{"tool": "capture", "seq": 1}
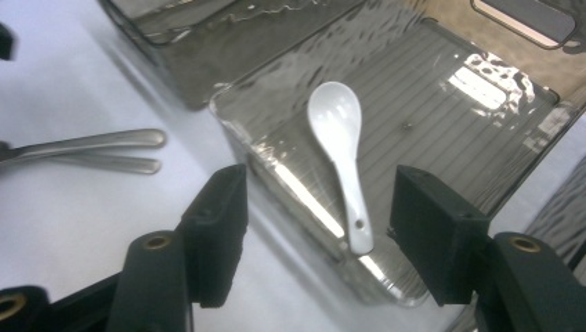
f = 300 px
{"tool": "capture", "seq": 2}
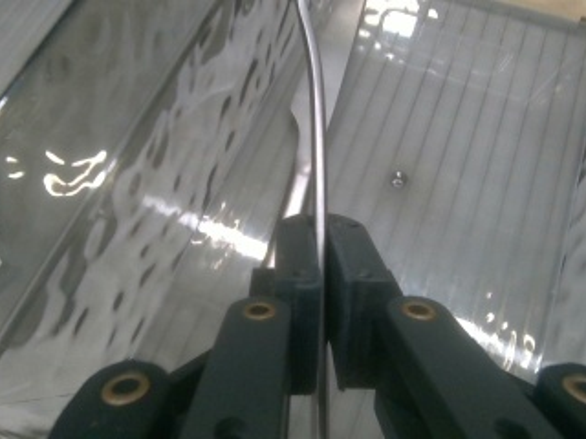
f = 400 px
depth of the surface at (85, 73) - 134 millimeters
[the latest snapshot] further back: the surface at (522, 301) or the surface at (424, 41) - The surface at (424, 41)
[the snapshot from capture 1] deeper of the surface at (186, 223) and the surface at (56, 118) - The surface at (56, 118)
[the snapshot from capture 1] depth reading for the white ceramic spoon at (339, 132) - 237 millimeters
